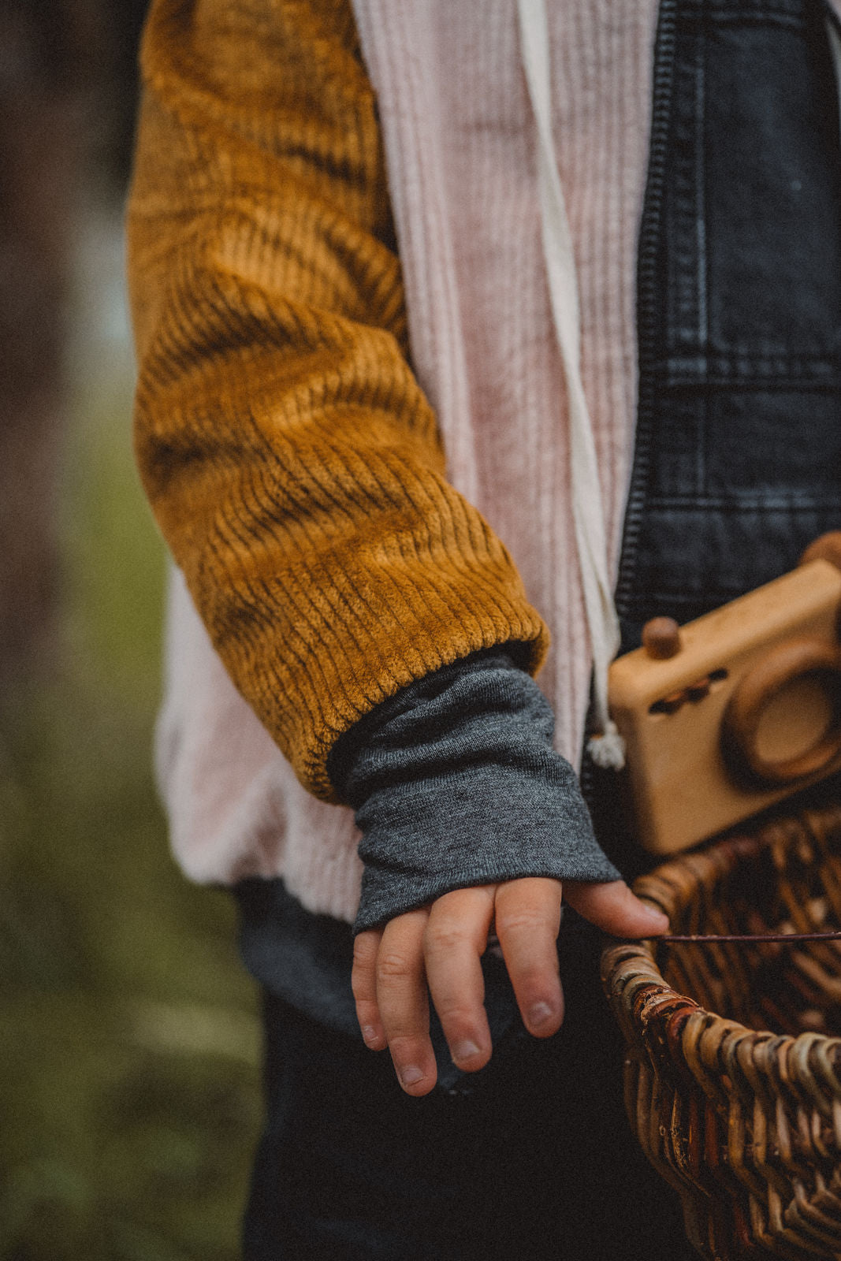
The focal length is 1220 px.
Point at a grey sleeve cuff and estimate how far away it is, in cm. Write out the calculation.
Pixel: (462, 791)
Edges: (355, 816), (570, 766)
Size in the image = sqrt((570 - 355)**2 + (816 - 766)**2) = 221 px
Physical size ~ 6.3 cm
Distance from the camera = focal length * physical size / size in the image = 1220 * 6.3 / 221 = 34.8 cm
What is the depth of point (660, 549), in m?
0.434
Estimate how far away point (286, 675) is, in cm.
37.3
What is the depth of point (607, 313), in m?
0.425
